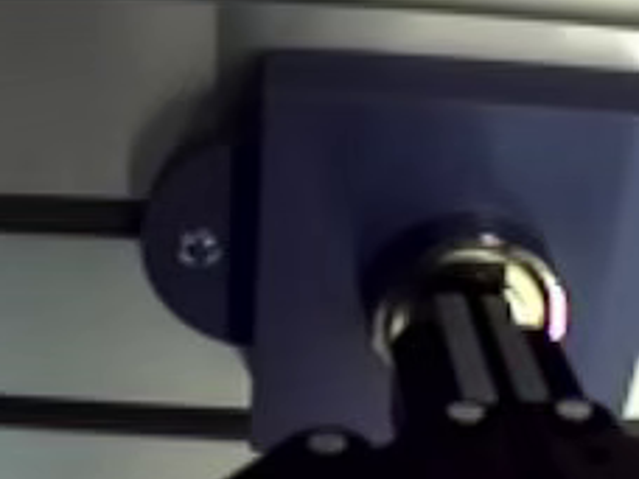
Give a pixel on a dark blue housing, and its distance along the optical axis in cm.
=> (458,147), 18 centimeters
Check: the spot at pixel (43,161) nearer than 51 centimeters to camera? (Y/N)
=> Y
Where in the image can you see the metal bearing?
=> (472,245)
